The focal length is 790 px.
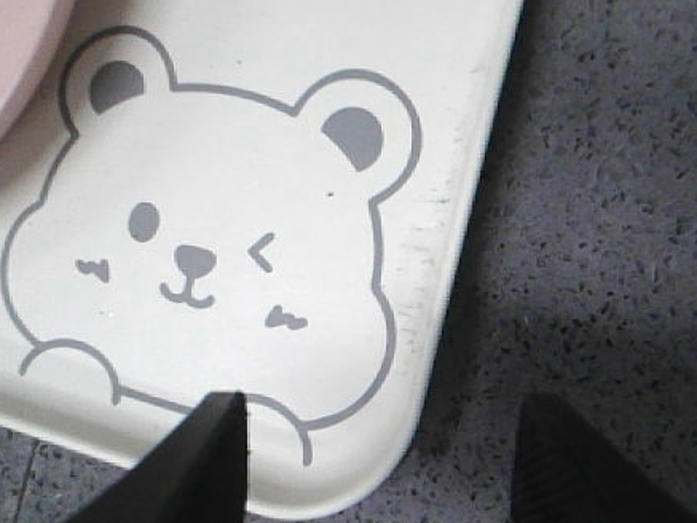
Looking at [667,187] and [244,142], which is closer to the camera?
[667,187]

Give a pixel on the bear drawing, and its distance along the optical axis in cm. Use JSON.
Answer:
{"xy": [212, 263], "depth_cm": 20.3}

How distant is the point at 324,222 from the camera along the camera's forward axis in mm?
198

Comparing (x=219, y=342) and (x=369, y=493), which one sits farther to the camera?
(x=219, y=342)

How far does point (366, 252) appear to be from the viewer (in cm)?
19.4

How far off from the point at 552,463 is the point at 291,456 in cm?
10.1

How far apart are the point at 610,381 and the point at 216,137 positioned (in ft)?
0.379

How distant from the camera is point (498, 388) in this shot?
185 mm

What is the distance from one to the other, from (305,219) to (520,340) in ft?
0.200

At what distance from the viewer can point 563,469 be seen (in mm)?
96

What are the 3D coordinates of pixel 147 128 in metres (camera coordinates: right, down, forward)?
(-0.053, -0.036, 0.214)

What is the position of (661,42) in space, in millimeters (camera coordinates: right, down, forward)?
(72, -50, 179)

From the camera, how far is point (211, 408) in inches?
3.95

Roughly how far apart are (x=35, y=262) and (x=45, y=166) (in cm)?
2.6

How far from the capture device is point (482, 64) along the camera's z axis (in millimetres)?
188

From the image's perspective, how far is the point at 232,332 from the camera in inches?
7.83

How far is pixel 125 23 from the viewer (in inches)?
8.57
